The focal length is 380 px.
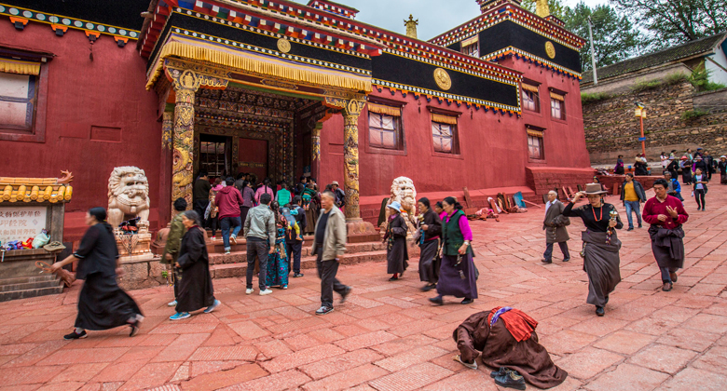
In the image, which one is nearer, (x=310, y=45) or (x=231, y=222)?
(x=231, y=222)

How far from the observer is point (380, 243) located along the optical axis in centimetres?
891

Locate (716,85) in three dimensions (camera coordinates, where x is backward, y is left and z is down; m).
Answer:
(-23.17, -21.51, -6.73)

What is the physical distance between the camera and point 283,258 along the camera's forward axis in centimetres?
596

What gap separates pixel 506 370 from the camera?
2799mm

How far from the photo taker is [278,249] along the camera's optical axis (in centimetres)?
595

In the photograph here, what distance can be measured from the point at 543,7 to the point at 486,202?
13.0 metres

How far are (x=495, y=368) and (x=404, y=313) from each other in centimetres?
166

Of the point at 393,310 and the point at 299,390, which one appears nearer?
the point at 299,390

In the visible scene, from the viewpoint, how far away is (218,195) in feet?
23.2

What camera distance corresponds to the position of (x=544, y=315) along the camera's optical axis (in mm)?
4305

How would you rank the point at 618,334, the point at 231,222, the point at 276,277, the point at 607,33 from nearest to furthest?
the point at 618,334, the point at 276,277, the point at 231,222, the point at 607,33

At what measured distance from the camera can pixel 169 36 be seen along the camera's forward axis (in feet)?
22.8

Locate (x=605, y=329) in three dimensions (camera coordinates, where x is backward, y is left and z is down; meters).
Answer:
(-3.81, -2.43, 1.34)

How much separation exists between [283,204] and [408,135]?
6.32 metres

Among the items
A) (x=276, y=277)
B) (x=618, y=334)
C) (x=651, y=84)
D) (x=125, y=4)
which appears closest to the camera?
(x=618, y=334)

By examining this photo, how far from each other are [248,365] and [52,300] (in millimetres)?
4109

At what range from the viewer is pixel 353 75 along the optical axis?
29.9 feet

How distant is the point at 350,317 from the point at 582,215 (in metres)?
3.08

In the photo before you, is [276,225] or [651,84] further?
[651,84]

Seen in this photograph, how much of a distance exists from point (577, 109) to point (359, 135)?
45.8 feet

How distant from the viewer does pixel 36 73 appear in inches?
302

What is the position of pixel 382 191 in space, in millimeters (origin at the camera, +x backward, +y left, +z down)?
(-12117, -609, -134)
